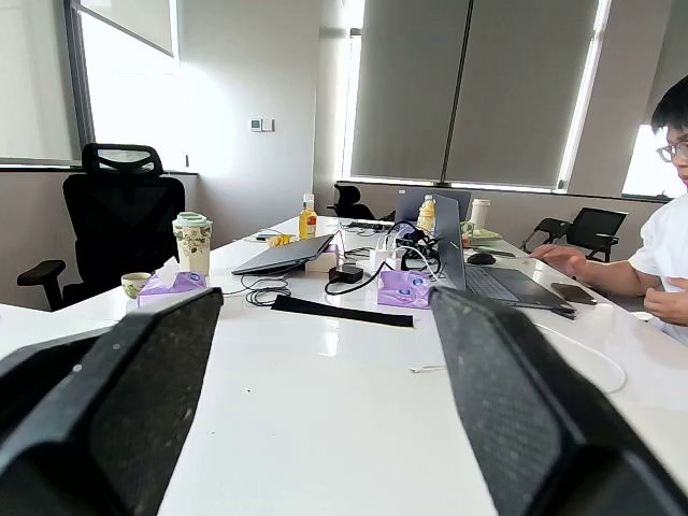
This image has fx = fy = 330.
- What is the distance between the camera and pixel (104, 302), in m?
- ~0.633 metres.
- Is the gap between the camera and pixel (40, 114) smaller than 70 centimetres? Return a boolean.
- False
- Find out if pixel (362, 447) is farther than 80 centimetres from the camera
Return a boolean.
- False
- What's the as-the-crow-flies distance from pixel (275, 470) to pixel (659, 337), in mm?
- ~774 millimetres.
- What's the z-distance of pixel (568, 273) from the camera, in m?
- ~1.028 metres.
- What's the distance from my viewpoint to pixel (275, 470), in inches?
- ~12.1 inches.
